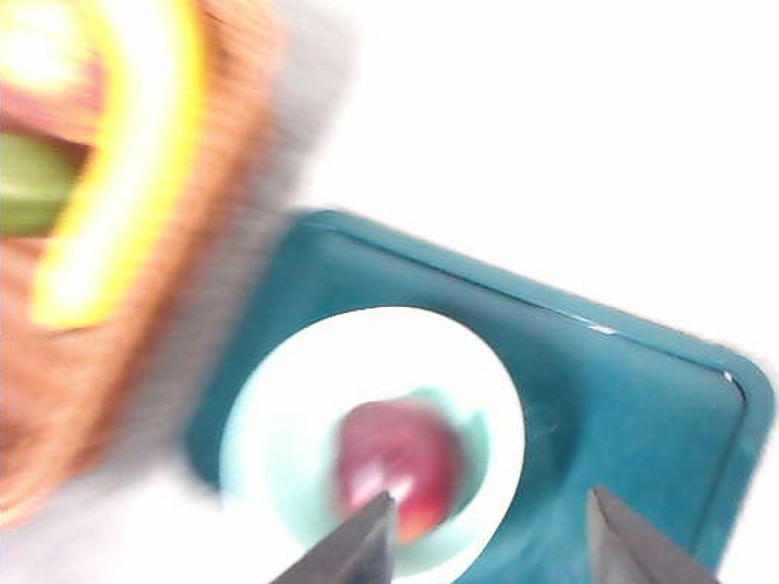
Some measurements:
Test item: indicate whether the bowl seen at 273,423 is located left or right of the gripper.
left
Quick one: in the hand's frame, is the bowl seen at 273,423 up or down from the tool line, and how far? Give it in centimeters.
down 6.4
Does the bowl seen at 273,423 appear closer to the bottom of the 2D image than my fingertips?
no
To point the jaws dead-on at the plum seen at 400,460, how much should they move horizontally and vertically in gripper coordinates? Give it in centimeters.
left 3.6 and down 6.8
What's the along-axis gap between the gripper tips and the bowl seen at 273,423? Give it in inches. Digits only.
6.3
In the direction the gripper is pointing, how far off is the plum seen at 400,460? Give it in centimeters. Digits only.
13.4
